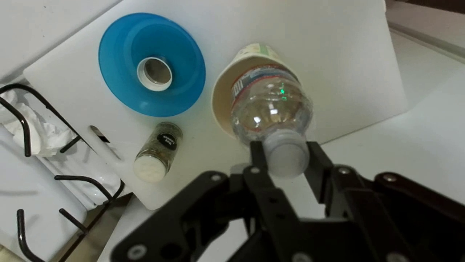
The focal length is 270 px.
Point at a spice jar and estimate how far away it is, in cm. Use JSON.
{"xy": [160, 150], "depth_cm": 33.1}
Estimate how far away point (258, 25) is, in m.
0.312
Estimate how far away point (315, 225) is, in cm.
9.3
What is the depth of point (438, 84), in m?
0.366
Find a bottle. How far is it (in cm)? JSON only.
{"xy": [270, 106], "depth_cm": 18.3}
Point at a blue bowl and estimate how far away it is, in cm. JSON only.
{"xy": [119, 73], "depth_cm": 32.4}
